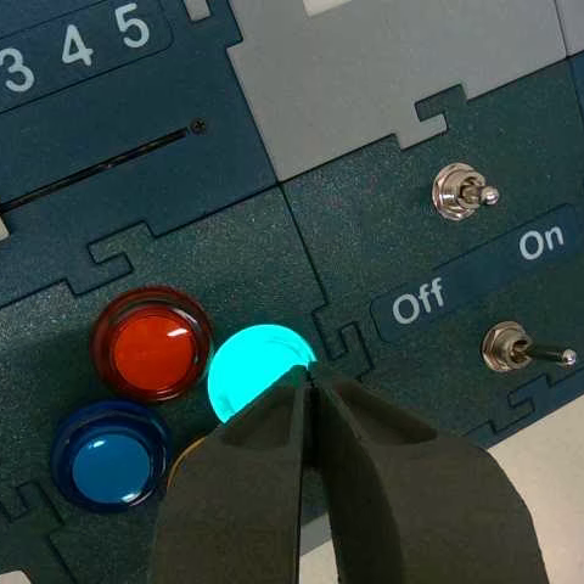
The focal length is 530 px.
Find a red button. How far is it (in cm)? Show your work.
Location: (150, 337)
Edges: (91, 344), (209, 344)
Size in the image = 209 - 91 = 118 px
Physical size ≈ 3.1 cm
Distance from the camera = focal length × physical size / size in the image = 530 × 3.1 / 118 = 13.9 cm
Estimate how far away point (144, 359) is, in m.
0.138
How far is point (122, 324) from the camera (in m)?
0.136
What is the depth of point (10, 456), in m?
0.142
